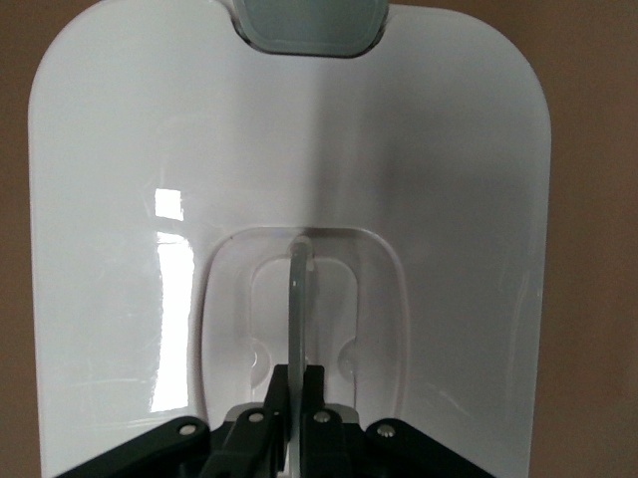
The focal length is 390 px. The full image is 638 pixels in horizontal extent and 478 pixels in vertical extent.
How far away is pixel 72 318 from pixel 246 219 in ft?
0.334

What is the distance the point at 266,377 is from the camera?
20.2 centimetres

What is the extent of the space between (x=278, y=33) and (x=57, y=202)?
0.136 m

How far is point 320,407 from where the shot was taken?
0.411ft

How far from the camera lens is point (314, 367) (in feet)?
0.521

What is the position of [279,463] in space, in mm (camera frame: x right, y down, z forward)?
(-14, 74, 129)

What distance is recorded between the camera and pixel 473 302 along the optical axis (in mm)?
221

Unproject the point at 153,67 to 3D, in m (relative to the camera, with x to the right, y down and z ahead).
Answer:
(-0.083, -0.087, 0.188)

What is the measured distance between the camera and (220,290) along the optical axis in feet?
0.663

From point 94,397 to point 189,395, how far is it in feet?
0.160

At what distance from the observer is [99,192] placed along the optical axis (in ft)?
0.628

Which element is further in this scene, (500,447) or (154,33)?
(500,447)

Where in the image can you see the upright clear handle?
[301, 300]

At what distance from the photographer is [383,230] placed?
0.210m

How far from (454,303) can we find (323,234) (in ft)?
0.279

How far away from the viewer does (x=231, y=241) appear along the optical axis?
0.661 ft
